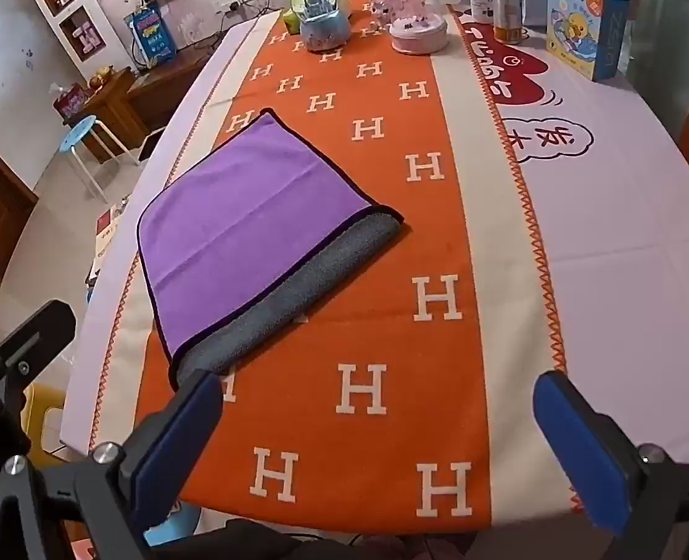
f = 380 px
Prompt: At what distance from the camera does the spot at pixel x=354, y=527 appear (mm)? Just the number.
Response: 266

Prompt: At what distance from the camera does the spot at pixel x=70, y=255 appear (mm)? Just the number.
Response: 1902

Prompt: At what distance from the camera does the spot at pixel x=290, y=67 appear (mm)? Just the number.
Response: 659

Prompt: At what distance from the camera does the spot at pixel x=540, y=185 appear (mm)? Just the number.
Response: 376

Prompt: At what distance from the camera does the spot at pixel x=300, y=258 appear (mm)? Just the number.
Response: 407

Prompt: At what distance from the camera does the spot at pixel x=272, y=473 appear (mm)? Just the number.
Response: 305

Prompt: From where this photo was taken, how far away is the spot at pixel x=512, y=58 (mm)? Just the number.
Response: 511

